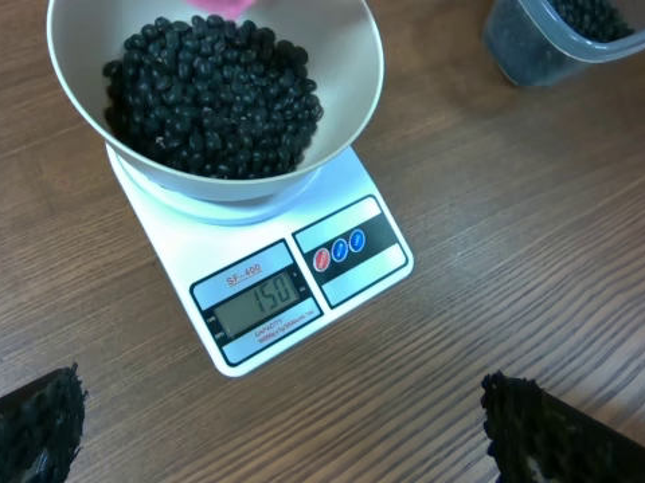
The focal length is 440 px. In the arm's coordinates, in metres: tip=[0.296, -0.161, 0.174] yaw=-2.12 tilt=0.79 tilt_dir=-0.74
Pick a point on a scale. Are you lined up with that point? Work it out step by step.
Scale: pixel (277, 259)
Going straight down, the gripper lands at: (237, 388)
Offset right in the image ≈ 0.020 m
Offset up in the image ≈ 0.078 m
Image right, in the arm's axes = (cos(yaw), sin(yaw)) = (cos(-2.12), sin(-2.12)) = (-0.522, -0.853)
Image up, in the arm's axes = (-sin(yaw), cos(yaw)) = (0.853, -0.522)
Move = offset right × image right + offset up × image up = 0.020 × (-0.522, -0.853) + 0.078 × (0.853, -0.522) = (0.056, -0.058) m
Target = tip + move = (0.296, -0.161) + (0.056, -0.058) = (0.352, -0.219) m
Distance to move = √(0.056² + (-0.058)²) = 0.081 m
Lined up (within 0.02 m)? 0.081 ≥ 0.02, so no
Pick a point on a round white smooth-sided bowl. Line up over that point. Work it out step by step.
Round white smooth-sided bowl: pixel (328, 26)
Going straight down, the gripper lands at: (237, 388)
Offset right in the image ≈ 0.040 m
Offset up in the image ≈ 0.216 m
Image right, in the arm's axes = (cos(yaw), sin(yaw)) = (cos(-2.12), sin(-2.12)) = (-0.522, -0.853)
Image up, in the arm's axes = (-sin(yaw), cos(yaw)) = (0.853, -0.522)
Move = offset right × image right + offset up × image up = 0.040 × (-0.522, -0.853) + 0.216 × (0.853, -0.522) = (0.163, -0.147) m
Target = tip + move = (0.296, -0.161) + (0.163, -0.147) = (0.459, -0.308) m
Distance to move = √(0.163² + (-0.147)²) = 0.219 m
Lined up before moving (within 0.02 m)? 0.219 ≥ 0.02, so no
